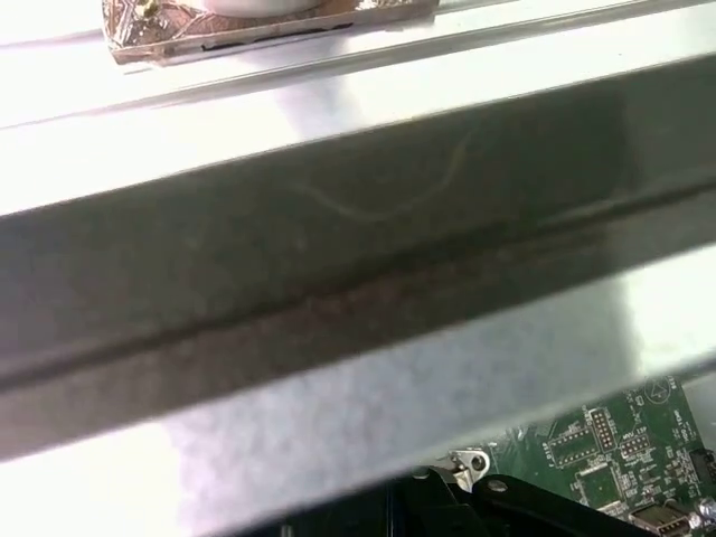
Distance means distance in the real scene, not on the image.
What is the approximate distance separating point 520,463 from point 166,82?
0.730 ft

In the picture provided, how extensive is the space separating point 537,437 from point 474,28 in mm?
193

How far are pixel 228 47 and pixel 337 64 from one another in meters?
0.05

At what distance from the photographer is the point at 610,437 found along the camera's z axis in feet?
0.59

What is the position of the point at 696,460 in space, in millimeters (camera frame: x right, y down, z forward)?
(141, 78, 182)

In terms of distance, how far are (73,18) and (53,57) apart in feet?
0.07

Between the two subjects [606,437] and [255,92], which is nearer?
[606,437]

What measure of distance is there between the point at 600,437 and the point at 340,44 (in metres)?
0.21

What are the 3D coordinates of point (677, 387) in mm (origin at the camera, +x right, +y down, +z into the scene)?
(137, 49, 188)

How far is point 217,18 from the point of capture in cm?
20.2

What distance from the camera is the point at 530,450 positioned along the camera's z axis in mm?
176

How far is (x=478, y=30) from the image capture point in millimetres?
218

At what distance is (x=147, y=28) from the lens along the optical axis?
0.646 feet

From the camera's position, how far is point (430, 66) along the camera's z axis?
211 millimetres

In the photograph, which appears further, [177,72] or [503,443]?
[177,72]

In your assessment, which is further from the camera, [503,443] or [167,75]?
[167,75]

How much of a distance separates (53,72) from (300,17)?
11.3 centimetres

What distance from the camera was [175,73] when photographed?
0.20 m

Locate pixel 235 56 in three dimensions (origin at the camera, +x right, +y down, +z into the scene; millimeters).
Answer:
(-57, -101, 204)

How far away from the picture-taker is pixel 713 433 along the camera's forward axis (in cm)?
20.1

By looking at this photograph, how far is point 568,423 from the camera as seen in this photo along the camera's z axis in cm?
17.9
